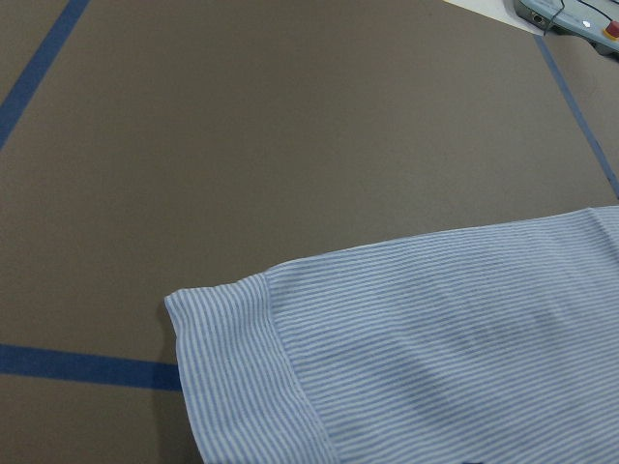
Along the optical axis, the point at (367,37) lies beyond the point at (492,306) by 124 millimeters.
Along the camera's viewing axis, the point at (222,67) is 282 millimeters out.
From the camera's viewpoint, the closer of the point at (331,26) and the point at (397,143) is the point at (397,143).
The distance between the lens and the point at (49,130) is 214 millimeters.
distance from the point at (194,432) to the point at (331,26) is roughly 309 millimeters
